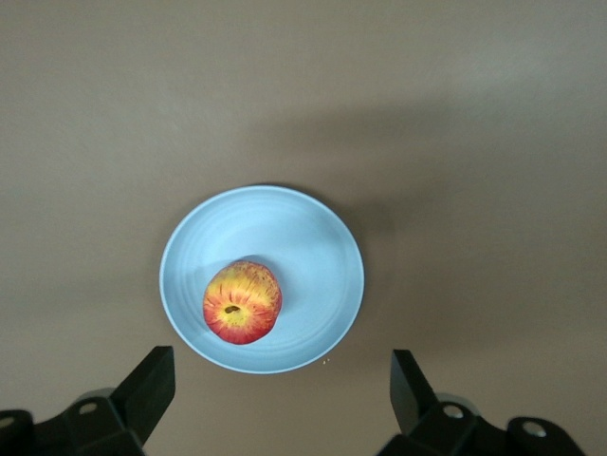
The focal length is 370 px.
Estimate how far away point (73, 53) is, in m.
0.317
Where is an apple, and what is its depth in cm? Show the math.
Position in the image: (243, 294)
Edge pixels: (226, 340), (257, 263)
Span in pixels = √((257 - 226)² + (340 - 263)²) = 83 px
Physical span ≈ 7.5 cm
Distance from the camera = focal length · physical span / span in pixels = 370 · 7.5 / 83 = 33.4 cm
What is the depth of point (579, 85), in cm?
35.2
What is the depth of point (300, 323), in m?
0.391
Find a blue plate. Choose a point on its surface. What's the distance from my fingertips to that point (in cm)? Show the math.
Where the fingertips would meet: at (283, 371), depth ≈ 16.4 cm
Blue plate: at (275, 227), depth ≈ 36.3 cm
Forward = object depth - fingertip depth = 36.3 - 16.4 = 19.9 cm
Right of the fingertips ≈ -2.0 cm
Down from the fingertips ≈ -6.7 cm
Distance = √(forward² + right² + down²) = √(19.9² + (-2.0)² + (-6.7)²) = 21.1 cm
